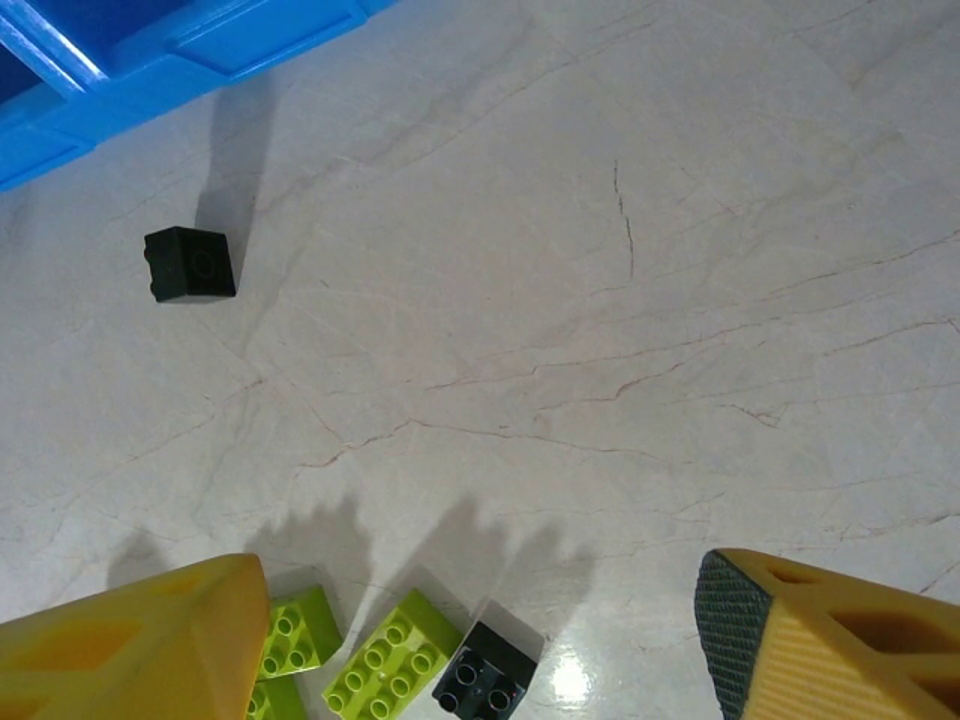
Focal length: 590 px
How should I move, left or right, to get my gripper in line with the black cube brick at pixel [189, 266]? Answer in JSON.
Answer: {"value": "left"}
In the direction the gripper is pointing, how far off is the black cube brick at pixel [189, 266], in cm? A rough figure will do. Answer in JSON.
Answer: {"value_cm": 19}
